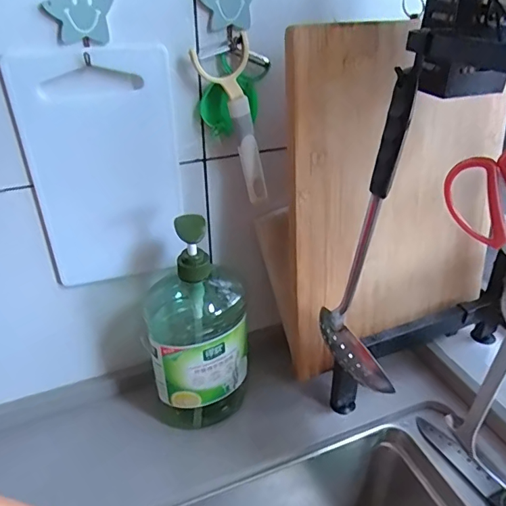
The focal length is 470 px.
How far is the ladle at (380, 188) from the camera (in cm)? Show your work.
Edges: (397, 67), (369, 389)
Real span ≈ 29.5 cm
Apparent span = √((397 - 369)² + (389 - 67)²) = 323 px
Depth = focal length × real span / apparent span = 470 × 29.5 / 323 = 42.9 cm
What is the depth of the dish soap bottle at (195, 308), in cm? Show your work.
Edges: (190, 214), (201, 427)
Real span ≈ 25.0 cm
Apparent span = √((201 - 190)² + (427 - 214)²) = 213 px
Depth = focal length × real span / apparent span = 470 × 25.0 / 213 = 55.2 cm
